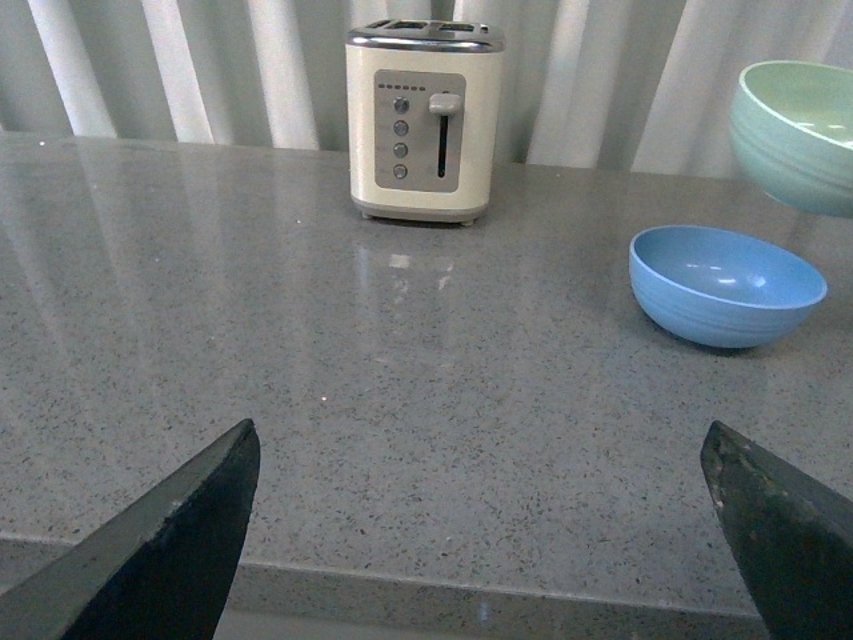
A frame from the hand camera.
<question>wrist view, how much up or down to line the jaws with the green bowl located at (787, 94)?</question>
<answer>up 2.4cm</answer>
<question>The green bowl located at (787, 94) is to the right of the end effector, true?</question>
<answer>yes</answer>
<question>If you want to line up with the blue bowl located at (721, 287), is it a left or a right move?</question>
<answer>right</answer>
